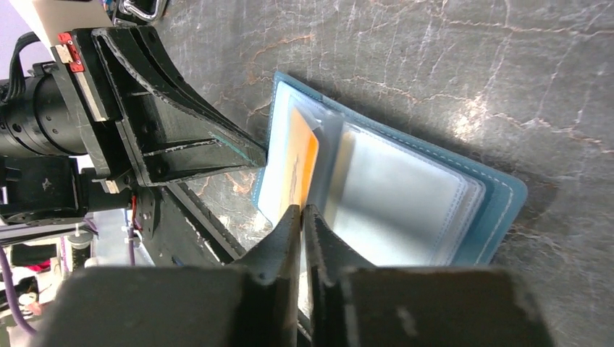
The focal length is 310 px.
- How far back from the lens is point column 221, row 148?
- around 0.213 m
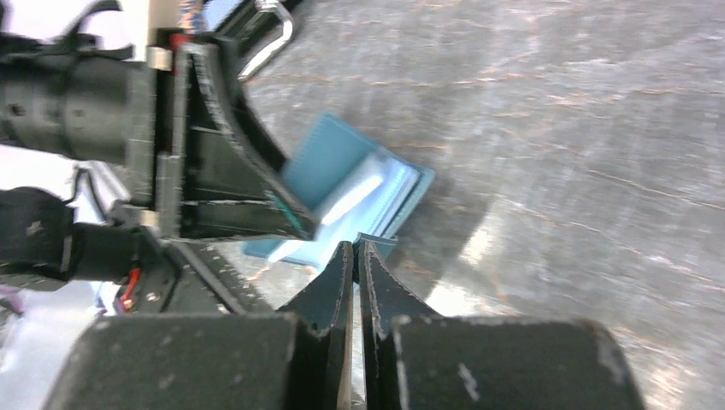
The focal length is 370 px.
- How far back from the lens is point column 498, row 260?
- around 0.216 m
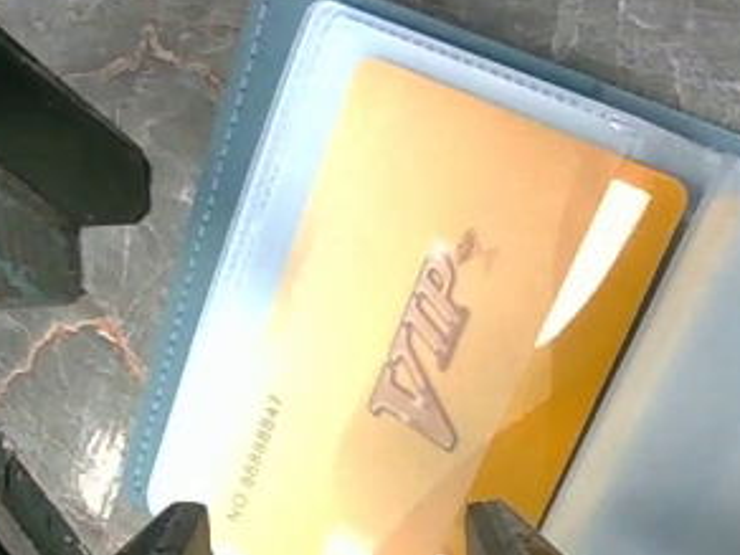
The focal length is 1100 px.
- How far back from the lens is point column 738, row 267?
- around 0.145 m
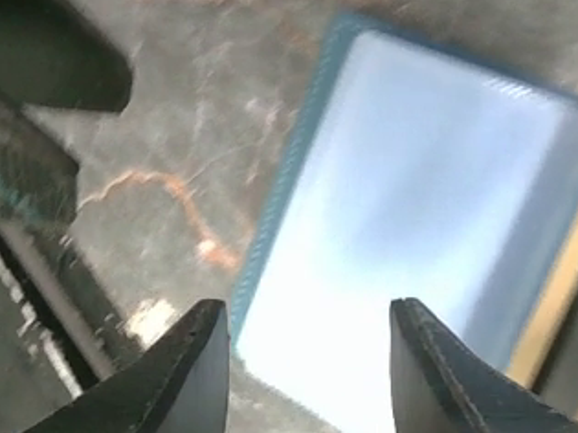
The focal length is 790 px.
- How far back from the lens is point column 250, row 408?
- around 0.237 m
